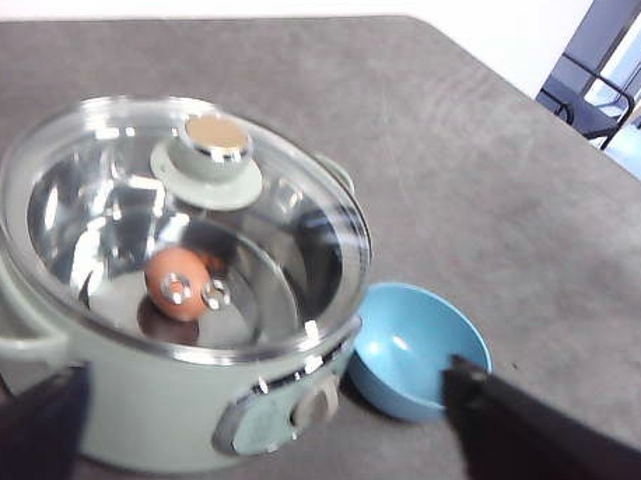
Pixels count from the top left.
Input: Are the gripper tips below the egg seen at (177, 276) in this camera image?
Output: Yes
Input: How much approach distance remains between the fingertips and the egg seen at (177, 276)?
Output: 27.6 centimeters
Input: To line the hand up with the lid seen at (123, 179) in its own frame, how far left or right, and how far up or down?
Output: Left by 10.5 centimeters, down by 4.1 centimeters
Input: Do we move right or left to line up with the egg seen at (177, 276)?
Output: Left
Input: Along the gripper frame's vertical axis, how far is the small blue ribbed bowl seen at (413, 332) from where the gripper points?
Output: Down by 18.0 centimeters
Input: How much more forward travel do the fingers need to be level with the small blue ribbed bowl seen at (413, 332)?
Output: 36.2 centimeters
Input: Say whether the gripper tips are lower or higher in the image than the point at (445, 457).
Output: Higher
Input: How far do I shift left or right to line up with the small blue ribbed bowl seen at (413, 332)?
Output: Right by 12.1 centimeters
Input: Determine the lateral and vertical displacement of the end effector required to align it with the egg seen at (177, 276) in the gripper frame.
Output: Left by 6.1 centimeters, down by 9.3 centimeters
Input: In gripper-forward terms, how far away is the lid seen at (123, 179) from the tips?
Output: 33.2 centimeters
